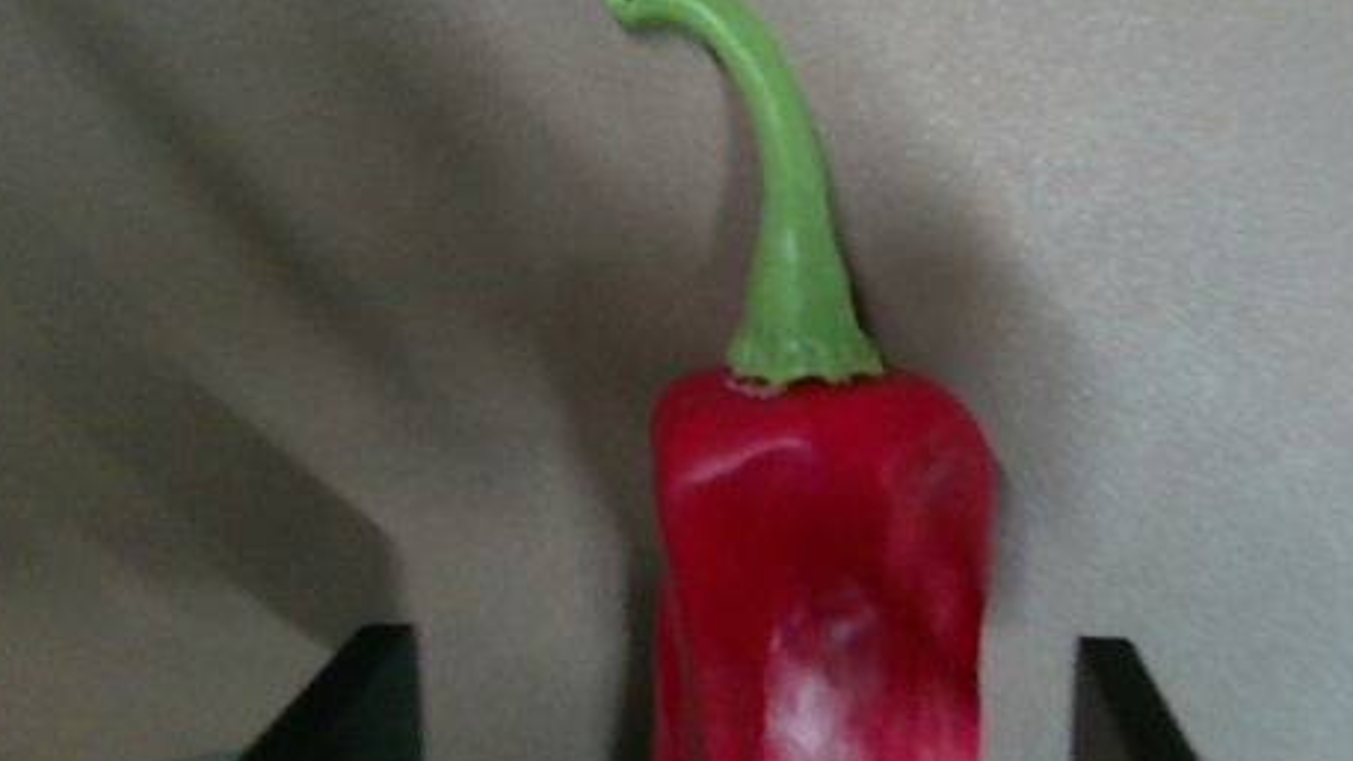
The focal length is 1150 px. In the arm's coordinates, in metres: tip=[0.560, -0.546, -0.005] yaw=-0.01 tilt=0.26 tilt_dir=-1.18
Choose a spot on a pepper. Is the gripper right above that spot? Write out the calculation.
Pepper: at (830, 688)
Where the gripper would land: (748, 704)
Error right in the picture ≈ 0.008 m
Error up in the picture ≈ 0.032 m
Picture right, in the arm's axes = (cos(yaw), sin(yaw)) = (cos(-0.01), sin(-0.01)) = (1.000, -0.010)
Picture up, in the arm's axes = (-sin(yaw), cos(yaw)) = (0.010, 1.000)
Move = error right * picture right + error up * picture up = 0.008 * (1.000, -0.010) + 0.032 * (0.010, 1.000) = (0.008, 0.032) m
Target = tip + move = (0.560, -0.546) + (0.008, 0.032) = (0.568, -0.514) m
Distance to move = sqrt(0.008^2 + 0.032^2) = 0.033 m
Lined up (within 0.02 m)? 0.033 >= 0.02, so no
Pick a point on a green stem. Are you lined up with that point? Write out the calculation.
Green stem: at (774, 155)
Where the gripper would land: (748, 704)
Error right in the picture ≈ 0.005 m
Error up in the picture ≈ 0.083 m
Picture right, in the arm's axes = (cos(yaw), sin(yaw)) = (cos(-0.01), sin(-0.01)) = (1.000, -0.010)
Picture up, in the arm's axes = (-sin(yaw), cos(yaw)) = (0.010, 1.000)
Move = error right * picture right + error up * picture up = 0.005 * (1.000, -0.010) + 0.083 * (0.010, 1.000) = (0.006, 0.083) m
Target = tip + move = (0.560, -0.546) + (0.006, 0.083) = (0.566, -0.463) m
Distance to move = sqrt(0.006^2 + 0.083^2) = 0.083 m
Lined up (within 0.02 m)? 0.083 >= 0.02, so no
